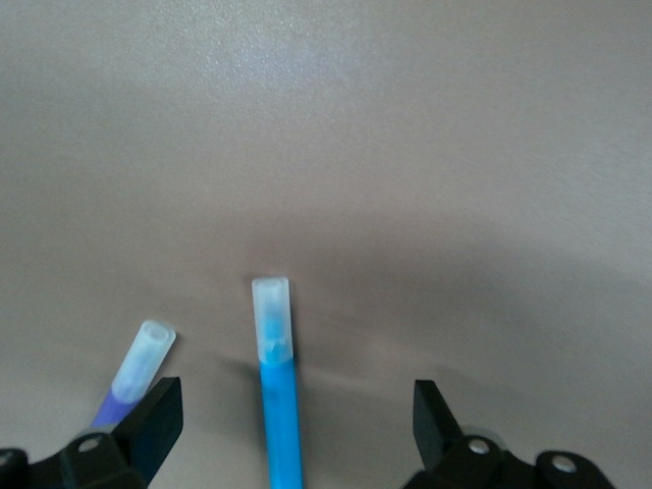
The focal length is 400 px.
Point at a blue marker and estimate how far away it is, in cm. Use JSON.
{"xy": [275, 351], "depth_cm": 17.3}
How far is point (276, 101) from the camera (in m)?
0.16
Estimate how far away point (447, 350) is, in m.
0.18
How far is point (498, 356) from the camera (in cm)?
17.5
